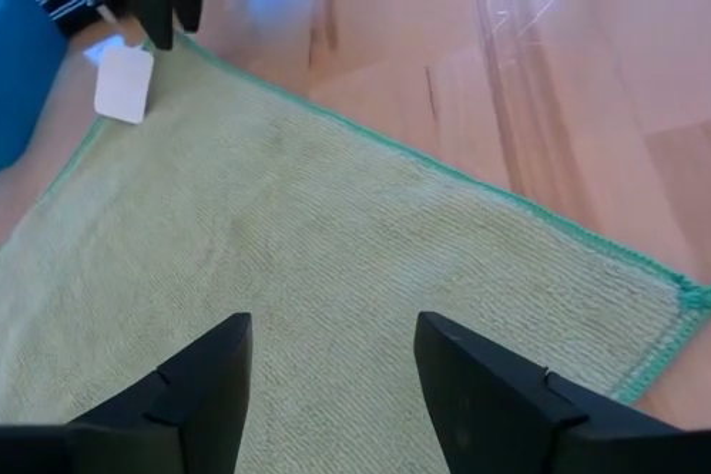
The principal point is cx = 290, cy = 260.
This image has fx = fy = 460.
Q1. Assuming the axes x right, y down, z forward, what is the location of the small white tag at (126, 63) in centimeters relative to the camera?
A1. (-11.9, -14.3, 33.2)

